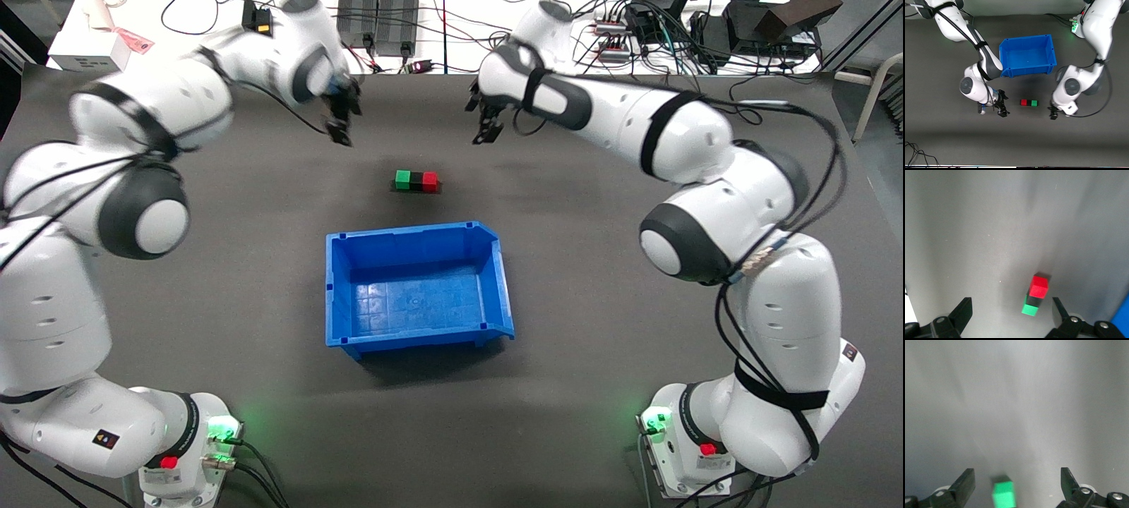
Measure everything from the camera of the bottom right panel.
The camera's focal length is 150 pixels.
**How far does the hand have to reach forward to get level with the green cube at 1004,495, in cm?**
11.6 centimeters

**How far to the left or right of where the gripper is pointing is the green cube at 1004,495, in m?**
0.035 meters left

